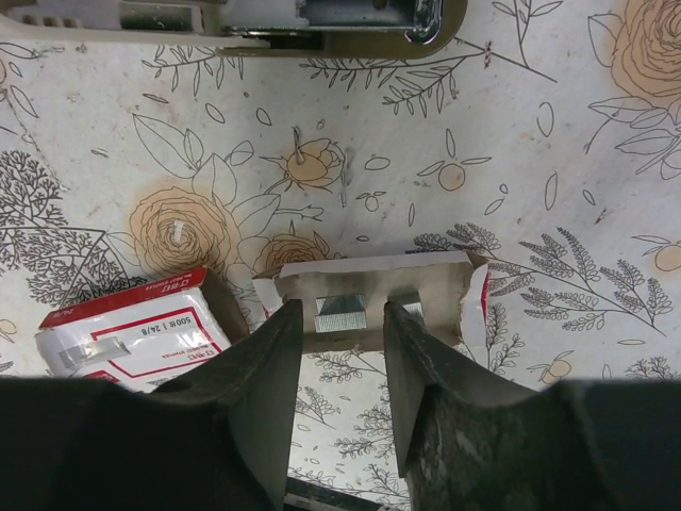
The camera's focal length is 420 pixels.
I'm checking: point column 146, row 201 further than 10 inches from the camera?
no
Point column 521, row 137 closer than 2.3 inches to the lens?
no
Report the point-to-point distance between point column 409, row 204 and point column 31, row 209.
5.3 inches
